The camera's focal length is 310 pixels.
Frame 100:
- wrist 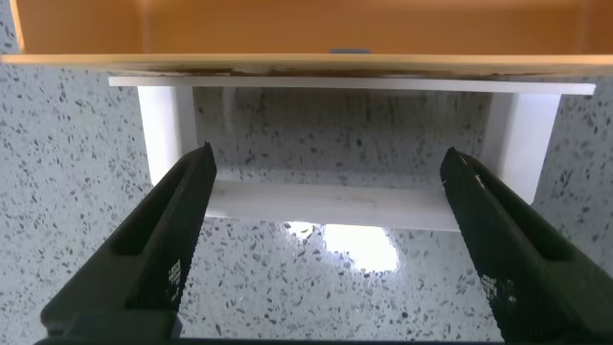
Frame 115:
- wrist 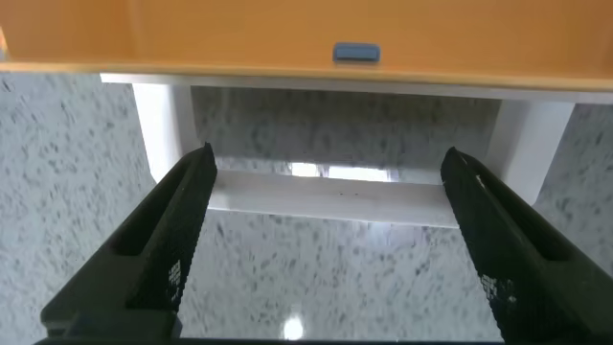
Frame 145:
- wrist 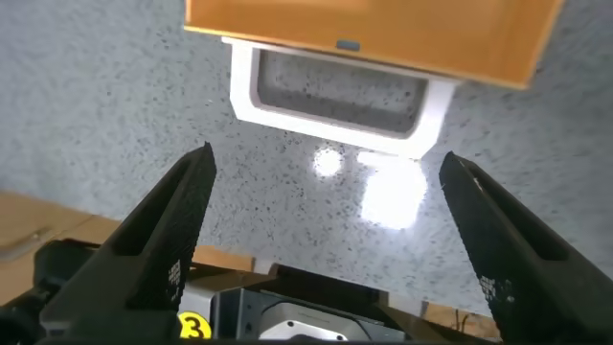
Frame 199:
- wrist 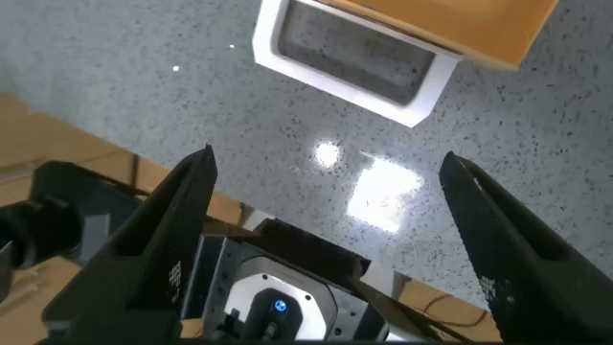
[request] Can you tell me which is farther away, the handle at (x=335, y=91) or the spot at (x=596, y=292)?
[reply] Probably the handle at (x=335, y=91).
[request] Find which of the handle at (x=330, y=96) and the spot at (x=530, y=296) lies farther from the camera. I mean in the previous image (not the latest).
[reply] Farther: the handle at (x=330, y=96)
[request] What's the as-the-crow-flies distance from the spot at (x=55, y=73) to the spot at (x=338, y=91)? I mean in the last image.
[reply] I'd say 34 centimetres.
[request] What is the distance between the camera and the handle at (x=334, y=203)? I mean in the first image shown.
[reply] Maybe 13 centimetres.
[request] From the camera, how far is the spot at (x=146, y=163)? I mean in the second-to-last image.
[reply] 31 centimetres or so.
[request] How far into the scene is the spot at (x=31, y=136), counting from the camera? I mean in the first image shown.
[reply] That's 17 centimetres.
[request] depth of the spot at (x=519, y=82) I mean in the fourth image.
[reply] Close to 23 centimetres.
